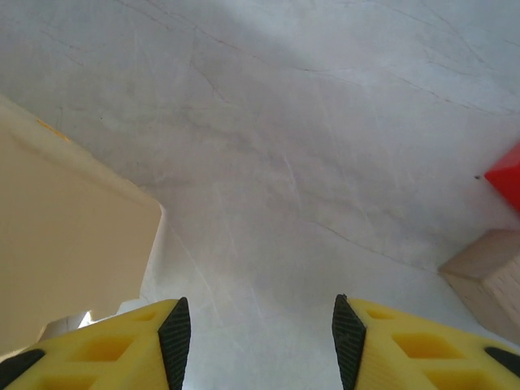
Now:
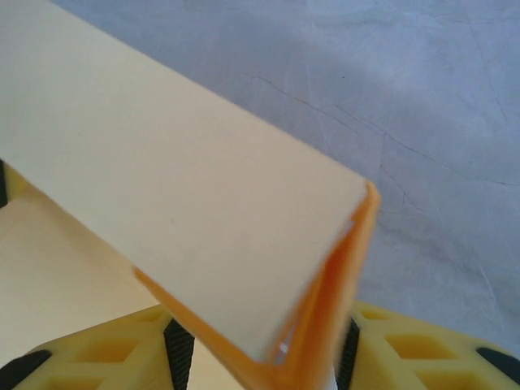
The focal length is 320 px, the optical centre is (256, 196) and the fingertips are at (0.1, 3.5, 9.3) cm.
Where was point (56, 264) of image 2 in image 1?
out of view
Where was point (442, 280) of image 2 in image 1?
[247, 170]
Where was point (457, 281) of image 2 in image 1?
[262, 169]
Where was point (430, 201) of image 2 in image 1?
[238, 93]
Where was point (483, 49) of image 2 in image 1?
out of view
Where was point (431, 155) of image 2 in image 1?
[239, 46]
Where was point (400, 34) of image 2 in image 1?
out of view
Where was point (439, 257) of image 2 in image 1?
[246, 148]
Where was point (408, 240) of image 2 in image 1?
[217, 134]
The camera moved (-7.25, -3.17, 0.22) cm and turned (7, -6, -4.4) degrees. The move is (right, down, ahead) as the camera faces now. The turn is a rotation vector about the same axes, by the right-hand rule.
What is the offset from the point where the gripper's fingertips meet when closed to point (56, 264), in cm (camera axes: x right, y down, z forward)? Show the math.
In image 1: out of view, so can't triangulate
Depth ≈ 17.7 cm
Right of the camera = (x − centre x) × depth / focal length = (56 − 256) × 17.7 / 320 = -11.1 cm
Down from the camera = (y − centre y) × depth / focal length = (264 − 196) × 17.7 / 320 = 3.8 cm
Offset = (right, down, depth) − fingertips = (-11.1, 3.8, 17.7) − (0.1, 3.5, 9.3) = (-11.2, 0.3, 8.4) cm
If I closed now, would that point be between the fingertips? no
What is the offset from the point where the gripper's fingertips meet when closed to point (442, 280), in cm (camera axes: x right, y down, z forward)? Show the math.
In image 1: (247, 170)
Lens distortion: small
With the camera's turn undone = (247, 170) rotated by (-7, 6, 4.4) degrees = (281, 210)
Shift in x = 281 − 442 = -161 px
Pixels from centre = 281 − 256 = 25 px
Depth = (focal length × move right − pixels from centre × move ahead) / shift = (320 × (-7.25) − 25 × 0.22) / (-161) = (-2320 − 5.5) / (-161) = -2325.5 / (-161) = 14.4 cm
Right of the camera = (x − centre x) × depth / focal length = (442 − 256) × 14.4 / 320 = 8.4 cm
Down from the camera = (y − centre y) × depth / focal length = (280 − 196) × 14.4 / 320 = 3.8 cm
Offset = (right, down, depth) − fingertips = (8.4, 3.8, 14.4) − (0.1, 3.5, 9.3) = (8.3, 0.3, 5.1) cm
If I closed now, would that point be between the fingertips? no
